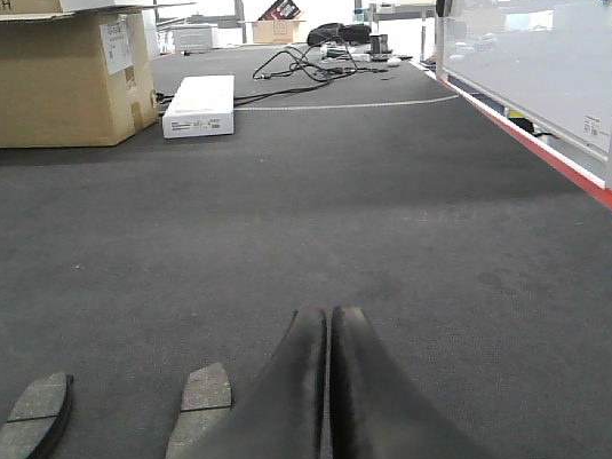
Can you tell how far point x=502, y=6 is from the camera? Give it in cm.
About 122.5 centimetres from the camera.
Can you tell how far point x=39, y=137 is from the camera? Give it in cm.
About 112.2 centimetres from the camera.
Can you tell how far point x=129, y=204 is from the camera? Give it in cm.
About 79.3 centimetres from the camera.
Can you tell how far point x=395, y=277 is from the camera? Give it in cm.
About 54.6 centimetres from the camera.
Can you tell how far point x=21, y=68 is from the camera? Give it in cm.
About 106.7 centimetres from the camera.
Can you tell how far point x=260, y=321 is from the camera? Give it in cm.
About 49.1 centimetres from the camera.
